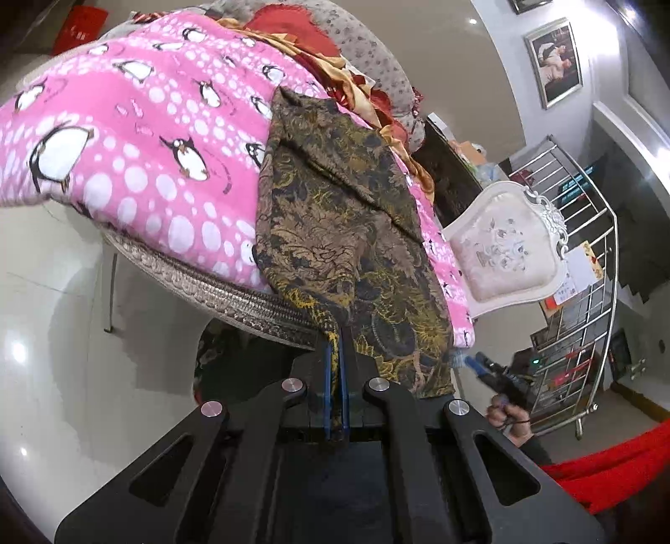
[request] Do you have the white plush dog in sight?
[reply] nope
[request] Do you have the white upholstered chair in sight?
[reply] yep
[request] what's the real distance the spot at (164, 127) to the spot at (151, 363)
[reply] 55 cm
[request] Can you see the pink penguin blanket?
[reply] yep
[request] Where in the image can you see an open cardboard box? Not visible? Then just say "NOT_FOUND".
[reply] NOT_FOUND
